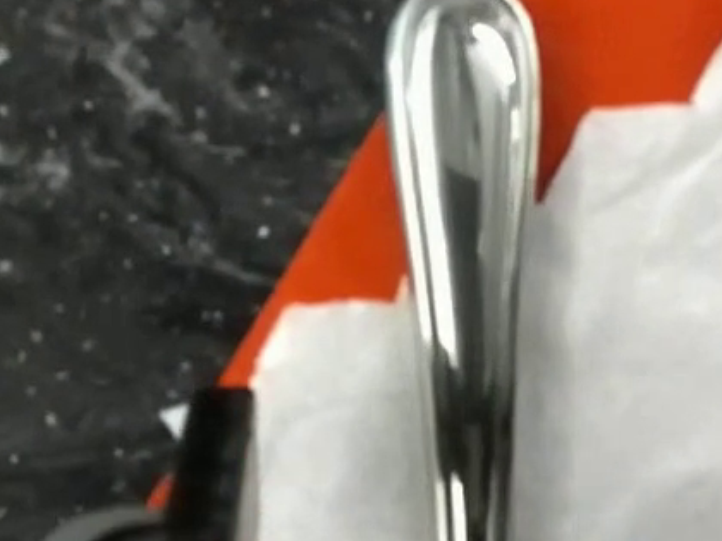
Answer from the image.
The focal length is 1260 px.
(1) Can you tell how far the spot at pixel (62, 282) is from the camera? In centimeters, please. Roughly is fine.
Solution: Looks like 18 centimeters.
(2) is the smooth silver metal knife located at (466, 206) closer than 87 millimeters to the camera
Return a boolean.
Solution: False
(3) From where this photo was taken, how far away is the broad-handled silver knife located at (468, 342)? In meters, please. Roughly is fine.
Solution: Close to 0.18 meters.
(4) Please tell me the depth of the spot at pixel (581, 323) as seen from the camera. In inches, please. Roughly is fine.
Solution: Approximately 7 inches.
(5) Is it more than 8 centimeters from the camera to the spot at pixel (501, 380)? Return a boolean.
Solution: True
